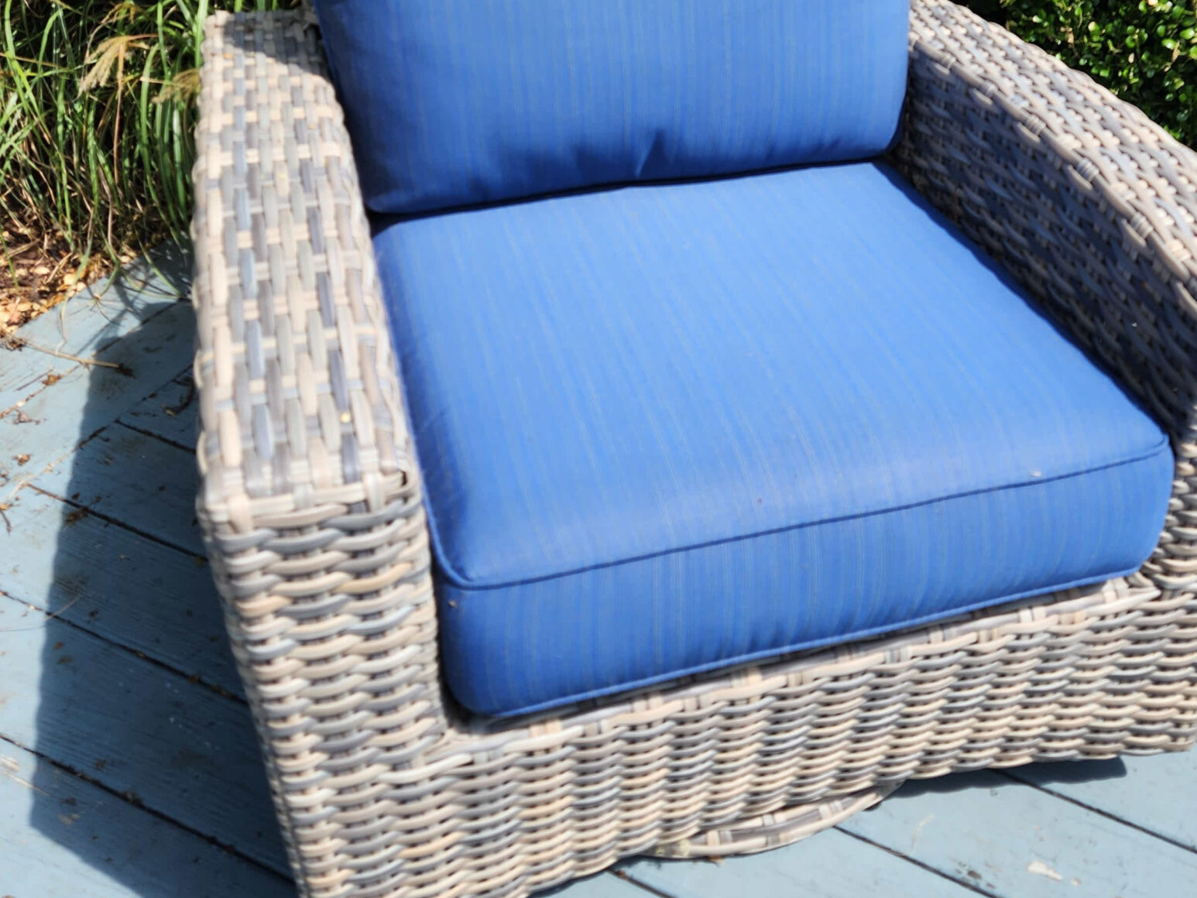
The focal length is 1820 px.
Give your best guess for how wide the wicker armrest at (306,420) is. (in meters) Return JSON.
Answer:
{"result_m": 0.15}
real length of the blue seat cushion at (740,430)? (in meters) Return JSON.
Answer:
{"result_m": 0.63}
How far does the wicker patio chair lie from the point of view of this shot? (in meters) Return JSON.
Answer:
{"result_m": 1.56}
